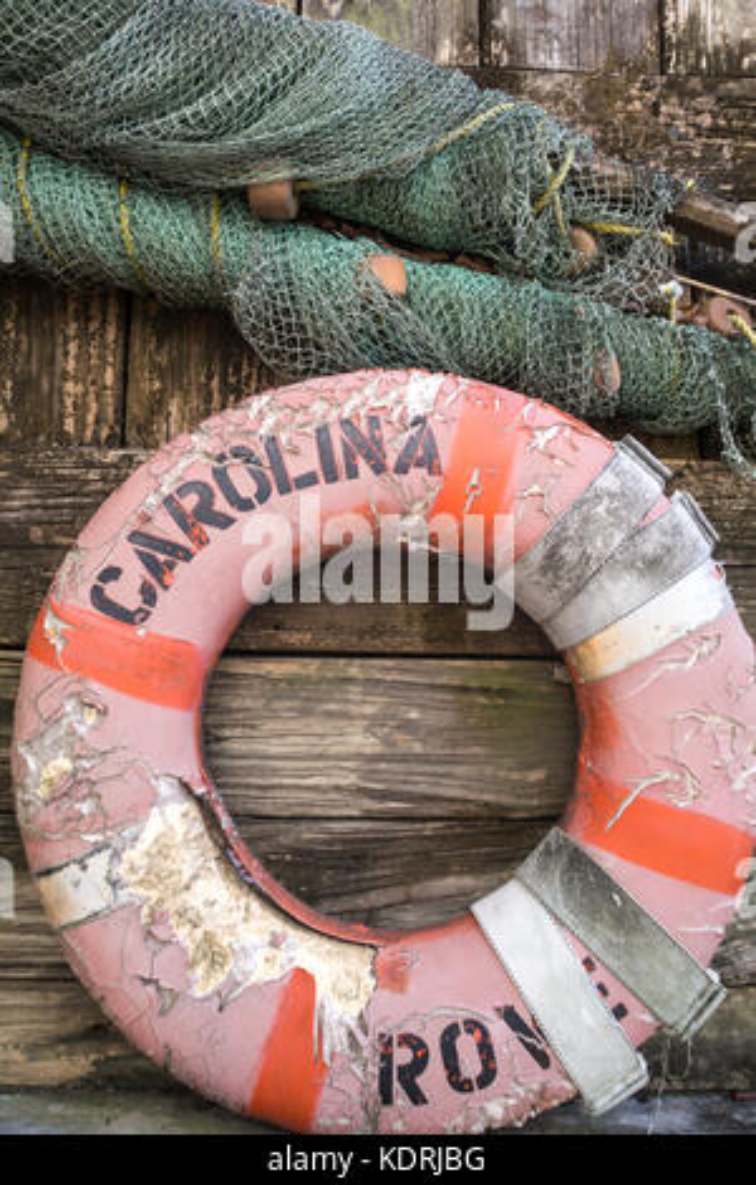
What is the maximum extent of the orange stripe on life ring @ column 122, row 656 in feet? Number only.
0.6

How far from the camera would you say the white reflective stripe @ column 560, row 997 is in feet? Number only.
3.9

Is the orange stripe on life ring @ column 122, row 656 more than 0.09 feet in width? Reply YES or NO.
YES

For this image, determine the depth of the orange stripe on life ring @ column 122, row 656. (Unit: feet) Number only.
4.0

